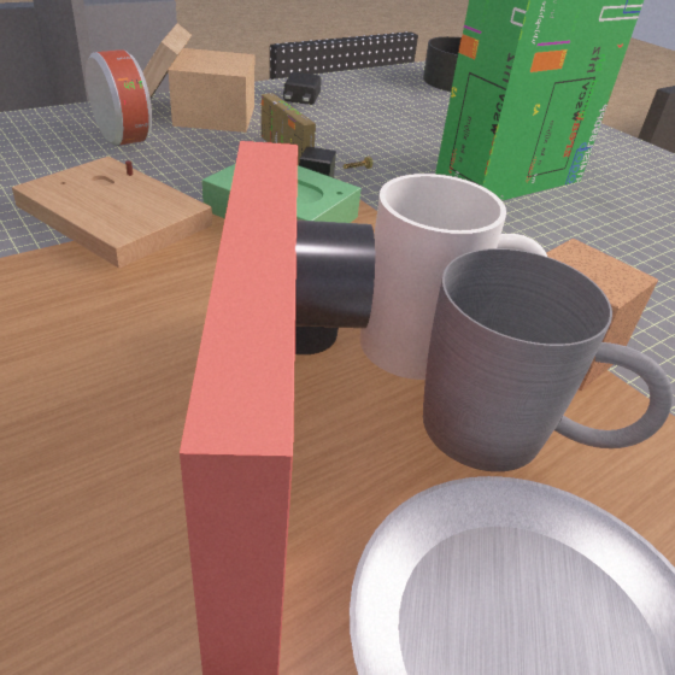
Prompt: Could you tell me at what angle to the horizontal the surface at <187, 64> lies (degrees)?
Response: 0

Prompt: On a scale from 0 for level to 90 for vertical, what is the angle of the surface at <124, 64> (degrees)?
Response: 28

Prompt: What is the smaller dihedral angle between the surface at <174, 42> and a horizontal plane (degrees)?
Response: 35

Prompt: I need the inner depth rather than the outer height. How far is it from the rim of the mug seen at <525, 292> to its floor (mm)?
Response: 87

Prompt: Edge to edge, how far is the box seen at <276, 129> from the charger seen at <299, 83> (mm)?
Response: 95

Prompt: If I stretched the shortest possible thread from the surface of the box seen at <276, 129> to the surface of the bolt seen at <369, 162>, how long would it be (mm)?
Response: 30

